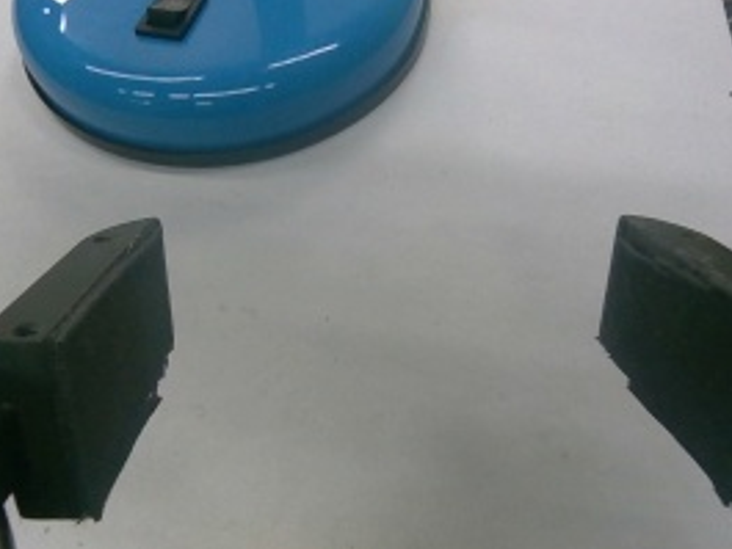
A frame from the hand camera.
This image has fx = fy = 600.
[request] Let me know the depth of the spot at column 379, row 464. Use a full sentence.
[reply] The camera sees the spot at column 379, row 464 at a depth of 13.8 cm.
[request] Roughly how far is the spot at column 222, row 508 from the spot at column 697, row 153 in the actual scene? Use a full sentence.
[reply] A straight line from the spot at column 222, row 508 to the spot at column 697, row 153 would be 16.4 cm long.
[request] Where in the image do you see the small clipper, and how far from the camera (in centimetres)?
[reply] I can't spot any small clipper.
